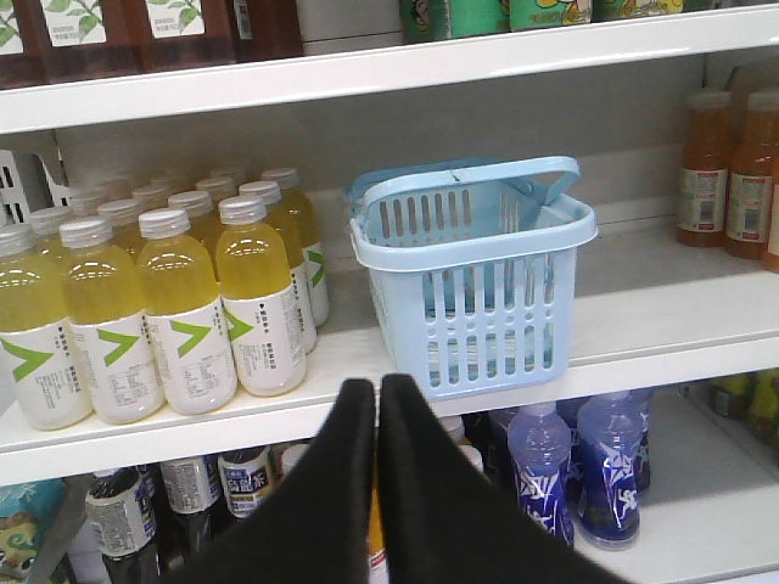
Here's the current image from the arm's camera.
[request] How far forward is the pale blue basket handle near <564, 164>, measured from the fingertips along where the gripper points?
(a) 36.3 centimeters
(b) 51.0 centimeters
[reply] (a)
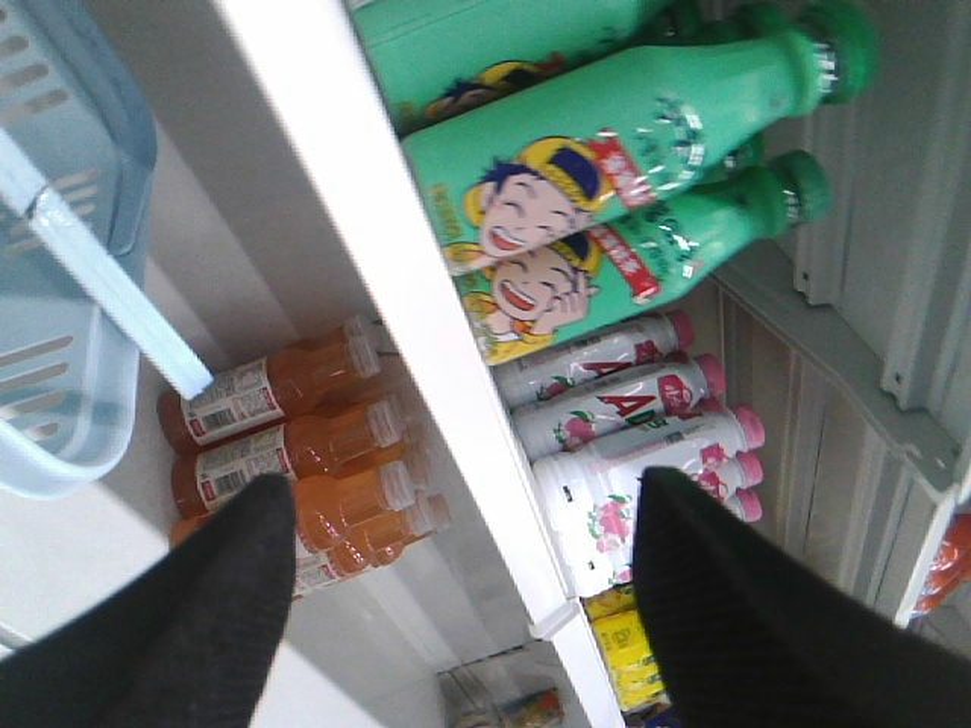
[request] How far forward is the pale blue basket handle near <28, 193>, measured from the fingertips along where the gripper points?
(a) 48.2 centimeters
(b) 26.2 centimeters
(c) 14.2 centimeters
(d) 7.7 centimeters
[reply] (c)
